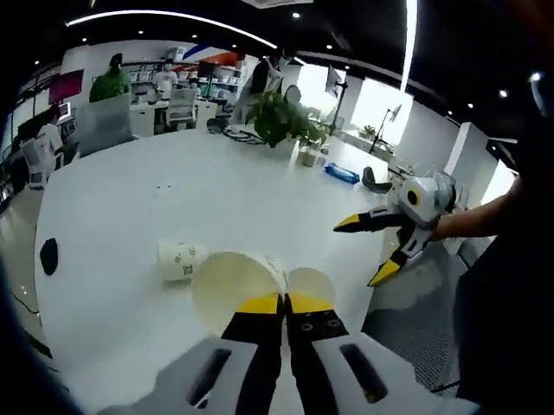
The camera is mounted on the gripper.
pixel x=395, y=299 camera range: 12.4 in
pixel x=190, y=105 z distance from camera: 93.4 in
depth reading for pixel x=400, y=225: 11.1 in
camera-to-pixel x=172, y=262 distance: 9.3 in
pixel x=393, y=218-to-pixel x=365, y=137 depth gap: 130.2 in
pixel x=160, y=291 camera range: 9.2 in
straight-line distance pixel x=395, y=299 to pixel x=400, y=225: 7.2 in
